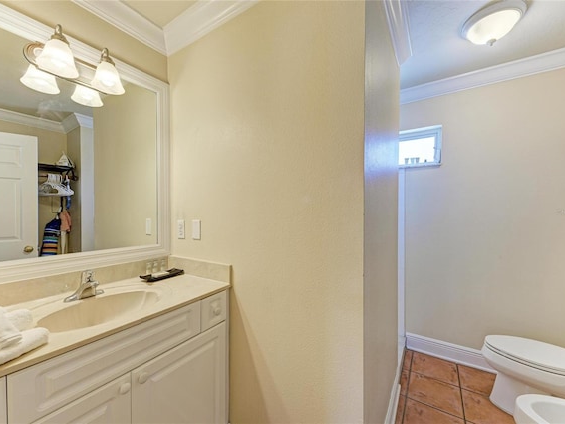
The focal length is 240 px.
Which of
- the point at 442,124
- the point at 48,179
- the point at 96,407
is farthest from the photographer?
the point at 442,124

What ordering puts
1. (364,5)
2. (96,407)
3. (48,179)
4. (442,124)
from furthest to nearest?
(442,124), (48,179), (364,5), (96,407)

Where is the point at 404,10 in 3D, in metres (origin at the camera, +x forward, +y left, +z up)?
(1.32, -0.65, 1.09)

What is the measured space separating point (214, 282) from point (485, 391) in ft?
6.71

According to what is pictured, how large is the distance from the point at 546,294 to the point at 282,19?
2484mm

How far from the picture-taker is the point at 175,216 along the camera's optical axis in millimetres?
1556

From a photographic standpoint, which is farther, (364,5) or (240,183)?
(240,183)

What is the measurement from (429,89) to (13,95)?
2.78 m

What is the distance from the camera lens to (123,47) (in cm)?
137

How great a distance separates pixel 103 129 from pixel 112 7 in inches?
25.2

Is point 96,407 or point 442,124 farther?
point 442,124

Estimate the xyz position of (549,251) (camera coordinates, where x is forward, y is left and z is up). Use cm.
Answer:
(176, -188, -28)

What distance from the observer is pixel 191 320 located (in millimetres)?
1096

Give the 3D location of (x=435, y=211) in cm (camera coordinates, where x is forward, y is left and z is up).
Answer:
(212, -132, 1)

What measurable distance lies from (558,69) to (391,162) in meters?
1.43

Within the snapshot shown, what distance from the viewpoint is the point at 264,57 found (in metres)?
1.17

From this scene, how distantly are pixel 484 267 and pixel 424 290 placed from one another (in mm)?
473

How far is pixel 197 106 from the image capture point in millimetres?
1425

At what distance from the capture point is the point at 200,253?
1.43 meters

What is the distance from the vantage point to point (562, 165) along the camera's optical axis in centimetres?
172

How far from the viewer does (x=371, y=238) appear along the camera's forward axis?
1036 millimetres

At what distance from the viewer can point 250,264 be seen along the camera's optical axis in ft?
4.02

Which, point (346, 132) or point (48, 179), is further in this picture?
point (48, 179)
